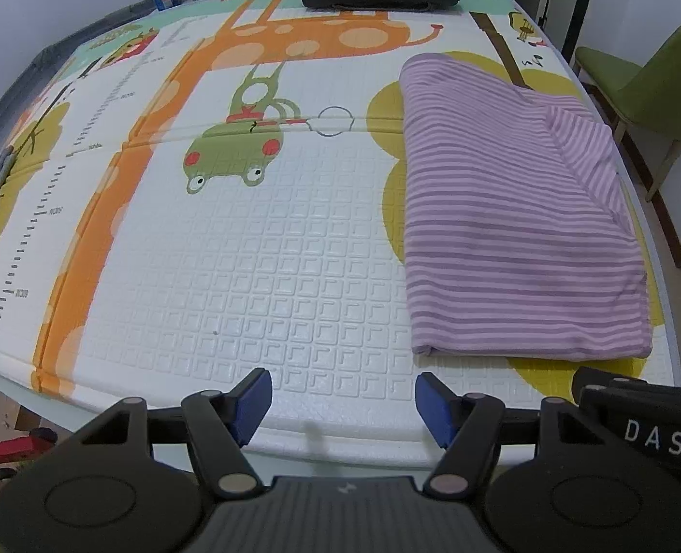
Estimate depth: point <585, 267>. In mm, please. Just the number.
224
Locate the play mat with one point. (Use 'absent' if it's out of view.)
<257, 258>
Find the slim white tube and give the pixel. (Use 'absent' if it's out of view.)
absent
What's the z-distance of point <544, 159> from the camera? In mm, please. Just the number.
274
